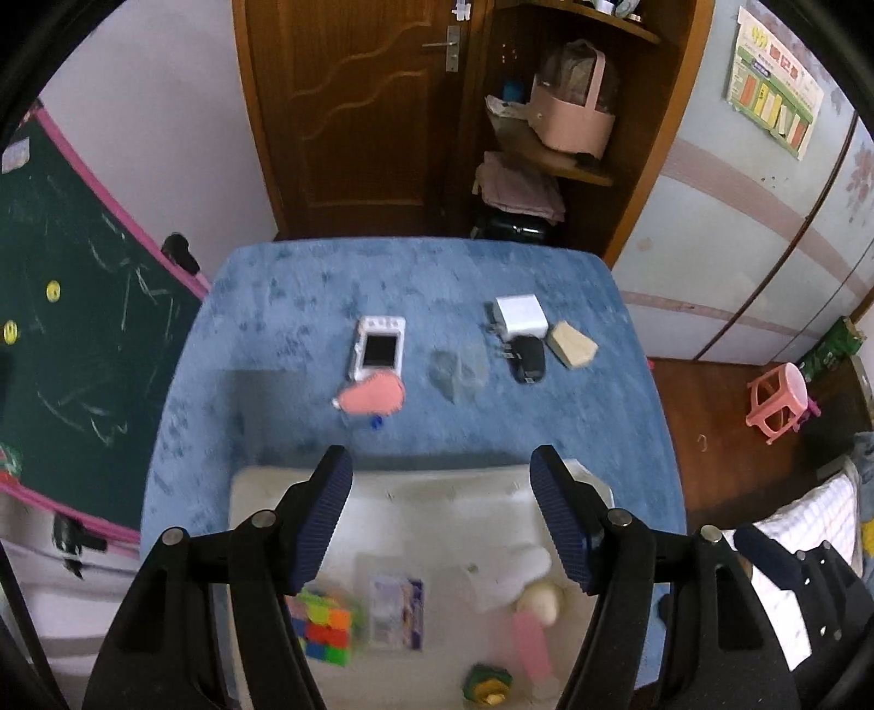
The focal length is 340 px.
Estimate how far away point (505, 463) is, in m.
0.335
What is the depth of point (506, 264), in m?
0.490
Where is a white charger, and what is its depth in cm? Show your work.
Location: (517, 314)
Endpoints: (495, 320), (544, 315)
Size in pixels = √((544 − 495)² + (320 − 315)²) = 49 px
Actual size ≈ 6.3 cm
Depth = focal length × actual size ÷ size in pixels = 340 × 6.3 ÷ 49 = 43.7 cm
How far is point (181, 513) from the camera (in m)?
0.272
